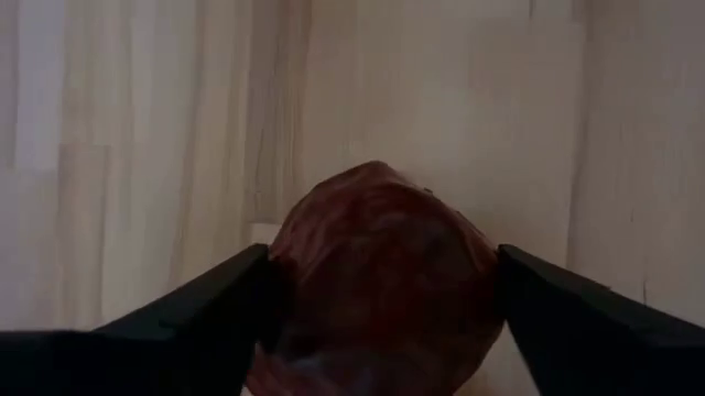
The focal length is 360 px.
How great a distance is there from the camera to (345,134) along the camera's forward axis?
0.488ft

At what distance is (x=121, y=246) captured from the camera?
0.527ft

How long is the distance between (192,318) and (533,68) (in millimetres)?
146

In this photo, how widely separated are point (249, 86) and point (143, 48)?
0.170ft

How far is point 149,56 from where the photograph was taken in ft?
0.51

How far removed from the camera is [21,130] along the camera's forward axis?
164mm

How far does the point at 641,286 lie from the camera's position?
0.14 metres

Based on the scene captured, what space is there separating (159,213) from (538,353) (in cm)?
15.4

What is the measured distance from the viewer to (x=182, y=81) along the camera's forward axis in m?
0.15

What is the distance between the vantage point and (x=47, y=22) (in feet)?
0.53

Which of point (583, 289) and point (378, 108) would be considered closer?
point (583, 289)

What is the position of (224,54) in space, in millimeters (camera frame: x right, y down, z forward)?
(-56, -64, 153)

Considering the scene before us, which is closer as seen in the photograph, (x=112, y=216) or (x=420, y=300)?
(x=420, y=300)

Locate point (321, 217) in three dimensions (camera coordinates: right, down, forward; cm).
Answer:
(-0.9, 0.4, 9.8)

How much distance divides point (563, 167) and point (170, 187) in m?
0.17

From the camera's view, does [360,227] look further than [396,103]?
No

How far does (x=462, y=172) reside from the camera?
145 millimetres

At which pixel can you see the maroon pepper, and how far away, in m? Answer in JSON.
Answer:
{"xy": [379, 279], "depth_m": 0.090}
